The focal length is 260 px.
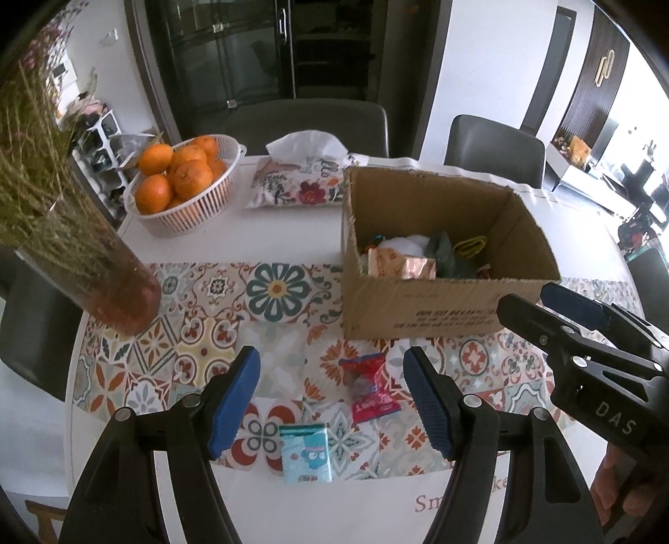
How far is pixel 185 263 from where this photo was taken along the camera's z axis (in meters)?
0.385

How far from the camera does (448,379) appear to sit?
8.9cm

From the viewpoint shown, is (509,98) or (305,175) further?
(509,98)

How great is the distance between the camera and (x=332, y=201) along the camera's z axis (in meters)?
0.412

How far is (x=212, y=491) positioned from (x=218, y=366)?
0.967 feet

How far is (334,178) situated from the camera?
40.0 cm

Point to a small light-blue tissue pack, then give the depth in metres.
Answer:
(305,451), 0.234 metres

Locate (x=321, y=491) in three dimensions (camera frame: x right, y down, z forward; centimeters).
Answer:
(-1.2, 24.5, 23.1)

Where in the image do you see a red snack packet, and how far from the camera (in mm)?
[369,389], 269 mm

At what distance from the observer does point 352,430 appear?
271 mm

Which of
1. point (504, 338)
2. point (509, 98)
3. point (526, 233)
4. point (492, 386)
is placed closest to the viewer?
point (526, 233)

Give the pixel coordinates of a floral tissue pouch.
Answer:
(301, 180)

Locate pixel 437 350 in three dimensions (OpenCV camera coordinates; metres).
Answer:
(0.143, 0.089, 0.319)

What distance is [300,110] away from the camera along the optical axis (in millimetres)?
469

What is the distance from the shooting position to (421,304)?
225 mm

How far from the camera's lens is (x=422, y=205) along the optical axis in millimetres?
306

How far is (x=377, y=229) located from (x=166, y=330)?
34.6 centimetres

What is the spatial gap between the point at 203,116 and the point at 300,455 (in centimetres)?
173.1

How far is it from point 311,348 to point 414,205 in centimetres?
22.7

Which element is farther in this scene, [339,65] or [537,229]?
[339,65]
